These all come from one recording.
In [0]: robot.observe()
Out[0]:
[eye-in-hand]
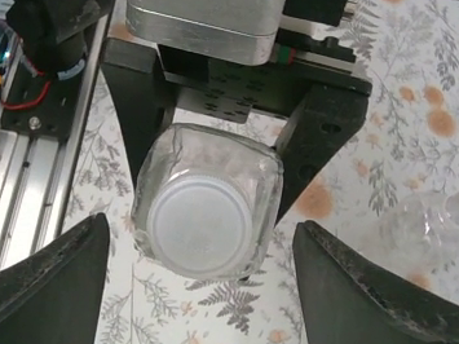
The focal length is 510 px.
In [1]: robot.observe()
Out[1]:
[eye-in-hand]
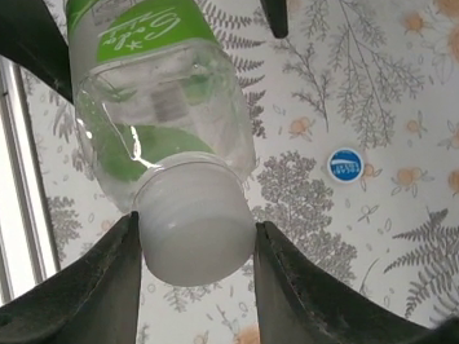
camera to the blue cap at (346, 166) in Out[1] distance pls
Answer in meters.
0.399 meters
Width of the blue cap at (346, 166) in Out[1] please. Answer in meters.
0.028 meters
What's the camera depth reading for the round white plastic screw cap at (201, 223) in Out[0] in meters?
0.153 meters
